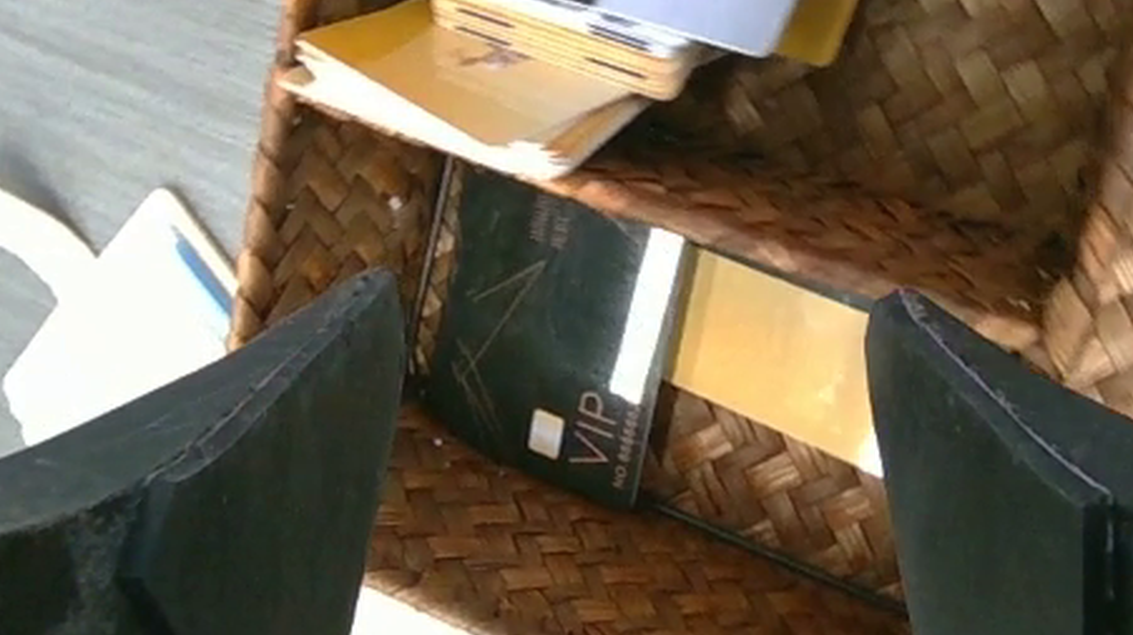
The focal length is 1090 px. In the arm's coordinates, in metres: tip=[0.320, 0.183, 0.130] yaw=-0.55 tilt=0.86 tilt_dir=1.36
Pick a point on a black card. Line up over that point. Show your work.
Black card: pixel (571, 274)
Where the gripper would land: (730, 252)
Gap right in the image ≈ -0.059 m
Gap up in the image ≈ -0.017 m
Image right, in the arm's axes = (cos(yaw), sin(yaw)) = (cos(-0.55), sin(-0.55)) = (0.853, -0.523)
Image up, in the arm's axes = (-sin(yaw), cos(yaw)) = (0.523, 0.853)
Move = gap right × image right + gap up × image up = -0.059 × (0.853, -0.523) + (-0.017) × (0.523, 0.853) = (-0.059, 0.016) m
New position = tip + move = (0.320, 0.183) + (-0.059, 0.016) = (0.261, 0.199) m
Length of the move = √((-0.059)² + 0.016²) = 0.061 m
Lined up already (within 0.02 m)? 0.061 ≥ 0.02, so no
